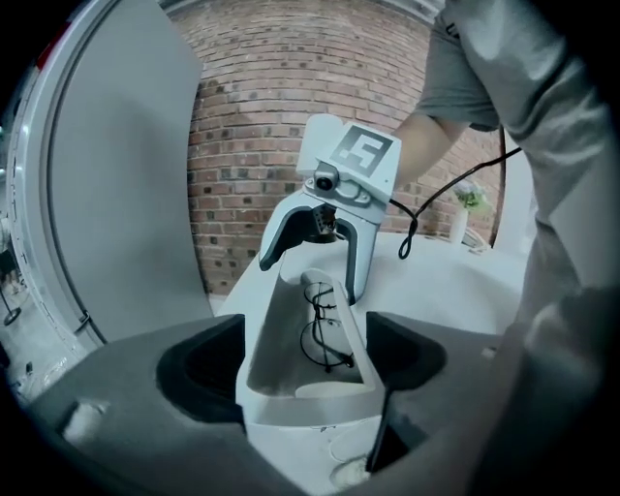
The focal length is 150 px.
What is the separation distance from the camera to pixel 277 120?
1.612ft

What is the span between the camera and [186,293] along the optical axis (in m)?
0.506

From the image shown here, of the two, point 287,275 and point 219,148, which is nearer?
point 287,275

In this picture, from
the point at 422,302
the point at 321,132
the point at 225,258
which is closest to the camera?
the point at 422,302

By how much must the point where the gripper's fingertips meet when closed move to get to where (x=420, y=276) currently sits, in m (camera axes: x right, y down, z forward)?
(0.232, 0.015, 0.158)

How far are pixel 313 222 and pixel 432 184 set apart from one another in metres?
0.861

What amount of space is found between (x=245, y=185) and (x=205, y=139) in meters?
0.296

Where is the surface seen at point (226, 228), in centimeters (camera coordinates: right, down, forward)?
(-38.7, -7.8, 62.1)

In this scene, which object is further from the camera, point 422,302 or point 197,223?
point 197,223

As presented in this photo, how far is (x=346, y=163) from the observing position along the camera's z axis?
5.28 inches

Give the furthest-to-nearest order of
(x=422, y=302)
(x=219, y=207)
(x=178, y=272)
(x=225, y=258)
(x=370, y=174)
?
(x=225, y=258) > (x=219, y=207) > (x=178, y=272) > (x=422, y=302) > (x=370, y=174)

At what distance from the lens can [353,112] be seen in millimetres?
498

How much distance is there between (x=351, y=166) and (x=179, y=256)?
2.184 ft

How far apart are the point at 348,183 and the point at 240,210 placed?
581mm

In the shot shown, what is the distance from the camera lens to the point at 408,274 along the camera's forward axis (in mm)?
276

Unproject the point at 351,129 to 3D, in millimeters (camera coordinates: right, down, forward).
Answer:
(45, -128, 133)

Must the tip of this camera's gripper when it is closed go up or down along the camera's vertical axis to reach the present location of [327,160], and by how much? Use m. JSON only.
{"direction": "up", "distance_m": 0.142}

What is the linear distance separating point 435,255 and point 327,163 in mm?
481

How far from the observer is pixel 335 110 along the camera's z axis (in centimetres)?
49.3

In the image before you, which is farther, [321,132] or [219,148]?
[219,148]

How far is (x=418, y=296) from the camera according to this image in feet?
0.672

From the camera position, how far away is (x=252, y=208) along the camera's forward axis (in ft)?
1.988

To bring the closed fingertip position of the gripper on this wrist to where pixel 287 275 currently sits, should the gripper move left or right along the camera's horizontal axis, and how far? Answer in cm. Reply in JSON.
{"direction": "left", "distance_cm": 5.0}

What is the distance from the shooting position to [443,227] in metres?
0.714

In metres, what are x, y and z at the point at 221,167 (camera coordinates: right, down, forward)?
(-0.382, -0.337, 0.531)

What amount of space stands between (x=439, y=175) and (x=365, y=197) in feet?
2.908

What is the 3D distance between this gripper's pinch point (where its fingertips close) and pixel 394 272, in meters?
0.251
